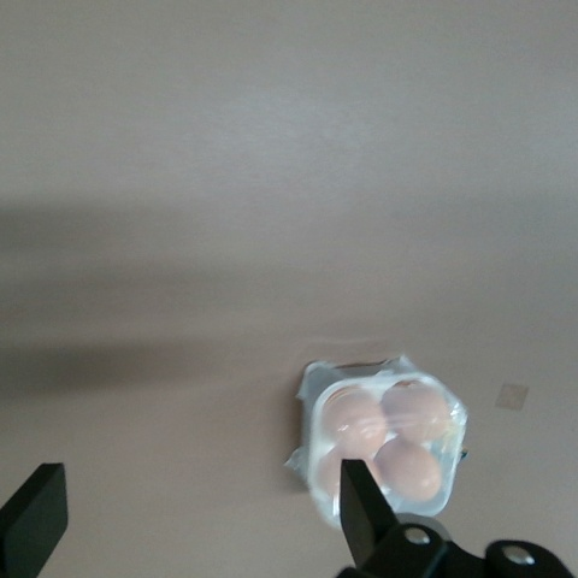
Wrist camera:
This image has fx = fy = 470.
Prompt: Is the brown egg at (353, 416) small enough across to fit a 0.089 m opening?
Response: Yes.

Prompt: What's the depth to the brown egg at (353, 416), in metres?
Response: The camera is 0.311 m from the brown egg at (353, 416).

